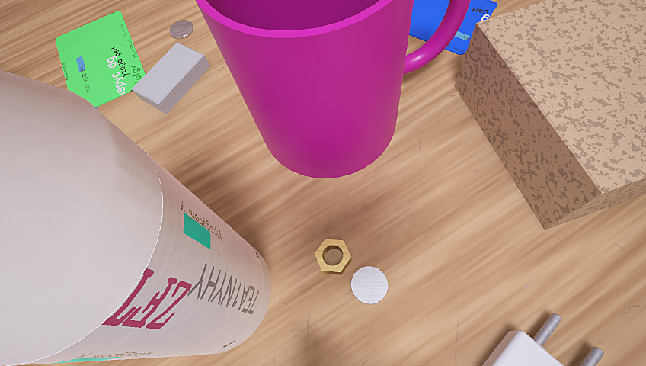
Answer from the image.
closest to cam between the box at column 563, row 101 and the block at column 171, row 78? The box
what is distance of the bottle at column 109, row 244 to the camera 6.9 cm
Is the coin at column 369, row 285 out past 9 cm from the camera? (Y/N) Y
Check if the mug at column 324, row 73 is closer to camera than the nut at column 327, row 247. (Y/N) Y
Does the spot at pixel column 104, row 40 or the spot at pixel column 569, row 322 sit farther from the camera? The spot at pixel column 104, row 40
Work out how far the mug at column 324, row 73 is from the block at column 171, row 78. 14.9 cm
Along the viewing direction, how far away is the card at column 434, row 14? 25.0 cm
